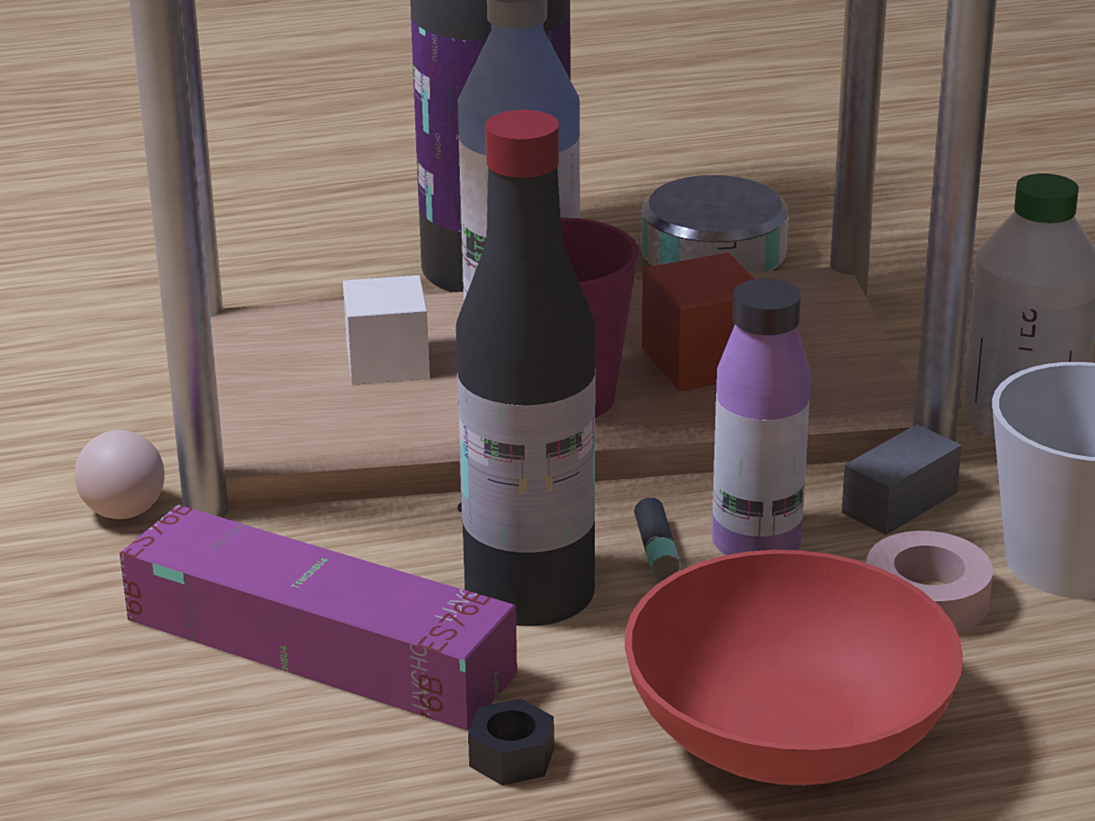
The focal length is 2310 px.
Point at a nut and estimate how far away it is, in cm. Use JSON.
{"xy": [511, 742], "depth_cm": 94.0}
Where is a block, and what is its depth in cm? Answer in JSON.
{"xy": [386, 329], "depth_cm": 118.0}
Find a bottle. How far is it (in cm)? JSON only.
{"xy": [761, 423], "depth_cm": 104.2}
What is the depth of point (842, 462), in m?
1.16
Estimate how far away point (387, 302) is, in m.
1.19
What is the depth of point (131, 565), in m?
1.03
